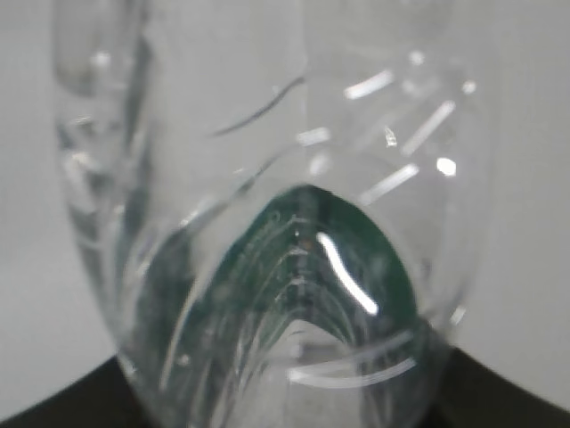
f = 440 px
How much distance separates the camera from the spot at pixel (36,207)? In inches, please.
approx. 10.9 inches
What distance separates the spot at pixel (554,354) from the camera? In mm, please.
approx. 258 millimeters
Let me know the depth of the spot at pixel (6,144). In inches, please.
approx. 9.6 inches
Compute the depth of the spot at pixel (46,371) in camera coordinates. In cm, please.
approx. 32.1 centimeters
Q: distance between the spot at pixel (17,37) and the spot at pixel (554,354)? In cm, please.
approx. 34.9 centimeters
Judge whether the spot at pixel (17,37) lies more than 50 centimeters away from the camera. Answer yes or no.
no
